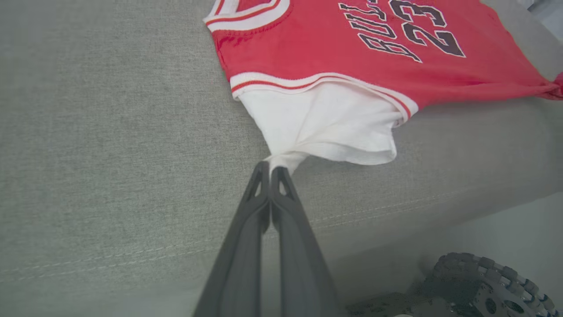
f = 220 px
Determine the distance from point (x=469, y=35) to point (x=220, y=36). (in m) 0.334 metres
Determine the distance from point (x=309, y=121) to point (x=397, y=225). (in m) 0.143 metres
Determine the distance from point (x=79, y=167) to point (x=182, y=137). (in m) 0.074 metres
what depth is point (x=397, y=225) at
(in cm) 21.0 centimetres
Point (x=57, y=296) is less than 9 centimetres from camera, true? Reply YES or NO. NO
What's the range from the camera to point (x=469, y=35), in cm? 28.5 centimetres
